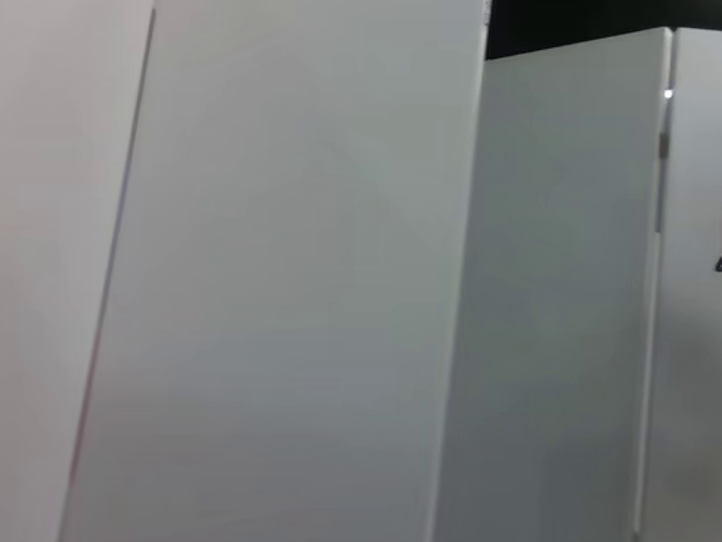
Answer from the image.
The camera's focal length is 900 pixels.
Question: Which object has the greater depth, the spot at pixel <693, 149> or the spot at pixel <235, 28>? Return JSON.
Answer: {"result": "spot at pixel <693, 149>"}

Question: Depth to the spot at pixel <365, 511>, please. Report lengths in centimetres. Return JSON.
Answer: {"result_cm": 93}

Question: Tell me which of the spot at pixel <352, 25> and the spot at pixel <538, 135> is more distant from the lens. Return JSON.
Answer: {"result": "spot at pixel <538, 135>"}

Question: how much farther is the spot at pixel <538, 446> compared to the spot at pixel <397, 251>
Report lengths in centimetres. Return JSON.
Answer: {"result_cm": 47}

Question: Could you tell me how far apart the spot at pixel <538, 446> and the spot at pixel <397, 251> really are, in centimetres? Return JSON.
Answer: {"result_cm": 61}

Question: How far do you reckon the spot at pixel <693, 149> is from the spot at pixel <538, 135>, in centimetres? Return JSON.
Answer: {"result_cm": 27}

Question: how far away is the spot at pixel <352, 25> from the spot at pixel <365, 511>
Report lengths in centimetres. Return JSON.
Answer: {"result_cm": 54}

